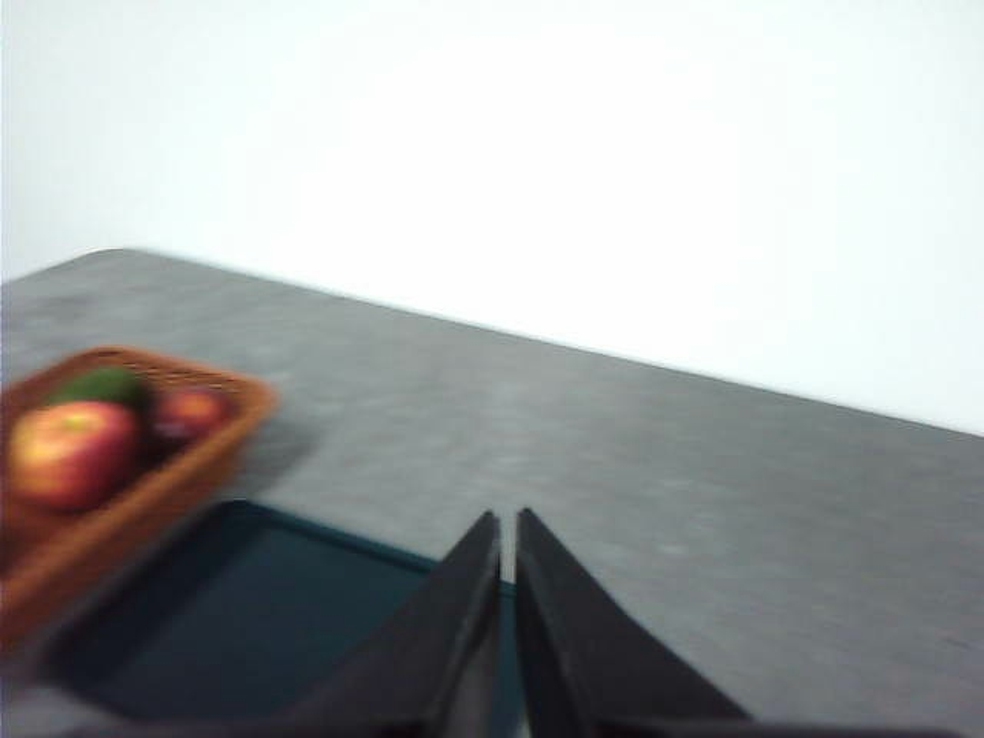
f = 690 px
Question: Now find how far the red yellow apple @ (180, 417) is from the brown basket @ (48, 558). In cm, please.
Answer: 13.8

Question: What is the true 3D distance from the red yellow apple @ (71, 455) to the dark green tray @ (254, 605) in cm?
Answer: 15.8

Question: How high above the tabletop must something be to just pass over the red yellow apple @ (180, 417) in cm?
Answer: 7.3

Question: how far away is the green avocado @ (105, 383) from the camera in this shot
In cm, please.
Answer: 52.0

